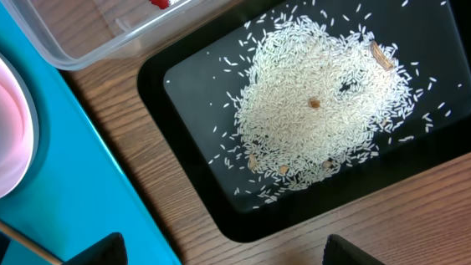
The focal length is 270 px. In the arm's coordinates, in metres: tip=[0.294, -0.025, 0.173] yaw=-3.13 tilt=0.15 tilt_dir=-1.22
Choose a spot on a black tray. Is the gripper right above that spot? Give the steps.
Black tray: at (178, 86)
Spot straight below the gripper: (233, 132)
Error right in the picture ≈ -0.053 m
Error up in the picture ≈ 0.045 m
Picture right, in the arm's axes = (cos(yaw), sin(yaw)) = (cos(-3.13), sin(-3.13)) = (-1.000, -0.012)
Picture up, in the arm's axes = (-sin(yaw), cos(yaw)) = (0.012, -1.000)
Move = error right × picture right + error up × picture up = -0.053 × (-1.000, -0.012) + 0.045 × (0.012, -1.000) = (0.054, -0.044) m
Target = tip + move = (0.294, -0.025) + (0.054, -0.044) = (0.348, -0.069) m
Distance to move = √(0.054² + (-0.044)²) = 0.070 m
Lined up (within 0.02 m)? 0.070 ≥ 0.02, so no
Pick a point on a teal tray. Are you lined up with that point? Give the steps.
Teal tray: at (74, 203)
Spot straight below the gripper: (233, 132)
Error right in the picture ≈ -0.178 m
Error up in the picture ≈ -0.085 m
Picture right, in the arm's axes = (cos(yaw), sin(yaw)) = (cos(-3.13), sin(-3.13)) = (-1.000, -0.012)
Picture up, in the arm's axes = (-sin(yaw), cos(yaw)) = (0.012, -1.000)
Move = error right × picture right + error up × picture up = -0.178 × (-1.000, -0.012) + (-0.085) × (0.012, -1.000) = (0.177, 0.087) m
Target = tip + move = (0.294, -0.025) + (0.177, 0.087) = (0.471, 0.062) m
Distance to move = √(0.177² + 0.087²) = 0.197 m
Lined up (within 0.02 m)? 0.197 ≥ 0.02, so no
